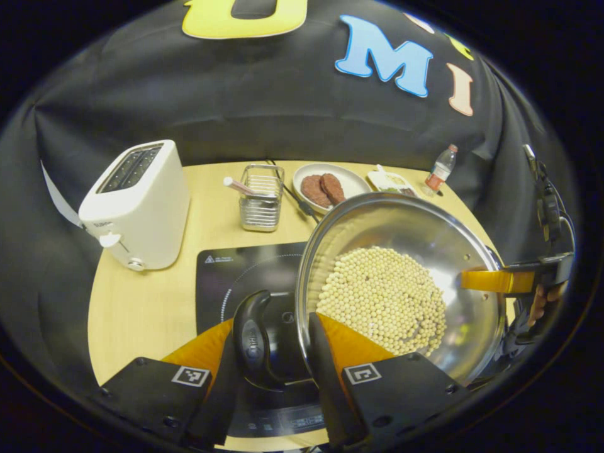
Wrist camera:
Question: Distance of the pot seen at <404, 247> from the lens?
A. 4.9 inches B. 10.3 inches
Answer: B. 10.3 inches

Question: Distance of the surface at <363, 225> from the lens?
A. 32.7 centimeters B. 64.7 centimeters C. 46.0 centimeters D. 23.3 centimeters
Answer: D. 23.3 centimeters

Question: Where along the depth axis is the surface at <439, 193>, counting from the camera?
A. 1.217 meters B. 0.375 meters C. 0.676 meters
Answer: C. 0.676 meters

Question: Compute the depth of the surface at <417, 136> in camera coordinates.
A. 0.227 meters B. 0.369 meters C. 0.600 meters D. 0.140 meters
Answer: C. 0.600 meters

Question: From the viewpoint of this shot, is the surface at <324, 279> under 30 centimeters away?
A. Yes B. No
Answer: A. Yes

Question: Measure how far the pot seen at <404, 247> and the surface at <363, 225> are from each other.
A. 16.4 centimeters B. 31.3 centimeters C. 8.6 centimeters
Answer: C. 8.6 centimeters

